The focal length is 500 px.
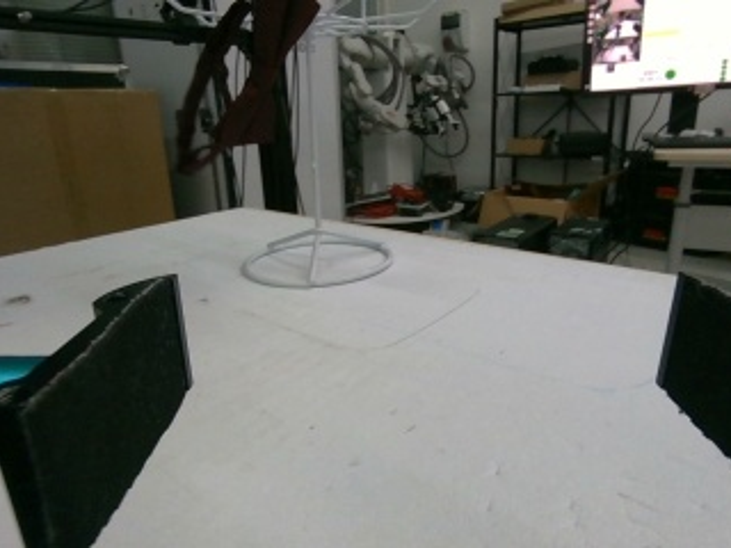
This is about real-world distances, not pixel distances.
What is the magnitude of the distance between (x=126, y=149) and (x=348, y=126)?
4.998 feet

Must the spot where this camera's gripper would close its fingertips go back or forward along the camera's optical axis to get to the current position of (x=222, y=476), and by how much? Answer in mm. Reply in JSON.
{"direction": "forward", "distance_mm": 84}

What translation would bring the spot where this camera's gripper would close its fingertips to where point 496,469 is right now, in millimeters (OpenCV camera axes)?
(41, 70, 80)

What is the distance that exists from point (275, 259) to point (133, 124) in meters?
1.579

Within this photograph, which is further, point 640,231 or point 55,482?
point 640,231

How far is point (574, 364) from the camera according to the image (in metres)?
0.266

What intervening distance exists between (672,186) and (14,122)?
271.3cm

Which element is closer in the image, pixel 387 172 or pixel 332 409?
pixel 332 409

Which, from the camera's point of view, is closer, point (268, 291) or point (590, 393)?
point (590, 393)

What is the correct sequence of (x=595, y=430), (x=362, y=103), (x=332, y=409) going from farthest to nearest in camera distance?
(x=362, y=103) → (x=332, y=409) → (x=595, y=430)

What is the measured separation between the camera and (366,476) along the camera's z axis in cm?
19.3

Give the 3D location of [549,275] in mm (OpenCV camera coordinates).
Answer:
(148, 1, 399)

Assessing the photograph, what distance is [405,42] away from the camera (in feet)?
9.769

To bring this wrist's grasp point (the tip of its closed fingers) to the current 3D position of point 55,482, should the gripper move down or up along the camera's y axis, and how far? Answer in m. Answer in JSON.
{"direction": "down", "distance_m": 0.018}

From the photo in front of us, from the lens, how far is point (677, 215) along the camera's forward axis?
5.174 ft

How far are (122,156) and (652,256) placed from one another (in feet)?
7.799

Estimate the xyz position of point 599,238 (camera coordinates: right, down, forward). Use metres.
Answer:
(0.823, -0.125, 1.734)

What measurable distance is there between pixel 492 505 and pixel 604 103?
10.493 ft

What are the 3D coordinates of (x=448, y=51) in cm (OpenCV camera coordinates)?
(54.3, -145.2, 321.8)

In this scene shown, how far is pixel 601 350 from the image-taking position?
27.9 cm

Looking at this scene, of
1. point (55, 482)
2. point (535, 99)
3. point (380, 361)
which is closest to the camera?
point (55, 482)

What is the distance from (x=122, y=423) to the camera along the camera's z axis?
0.239 feet

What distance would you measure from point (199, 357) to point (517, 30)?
312.1 centimetres

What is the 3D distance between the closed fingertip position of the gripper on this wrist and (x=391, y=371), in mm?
163

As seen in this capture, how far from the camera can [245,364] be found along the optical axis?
11.17 inches

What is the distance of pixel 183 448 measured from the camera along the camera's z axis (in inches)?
8.42

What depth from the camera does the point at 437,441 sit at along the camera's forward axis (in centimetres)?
21.0
